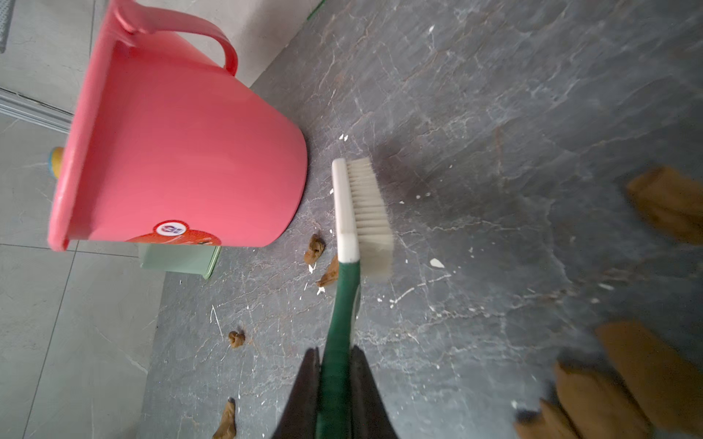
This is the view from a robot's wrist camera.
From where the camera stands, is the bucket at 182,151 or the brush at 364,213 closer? brush
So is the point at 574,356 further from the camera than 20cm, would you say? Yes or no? No.
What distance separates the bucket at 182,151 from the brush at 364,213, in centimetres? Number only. 14.4
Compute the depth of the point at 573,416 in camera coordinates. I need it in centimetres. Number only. 10.7
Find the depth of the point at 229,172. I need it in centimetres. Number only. 21.0
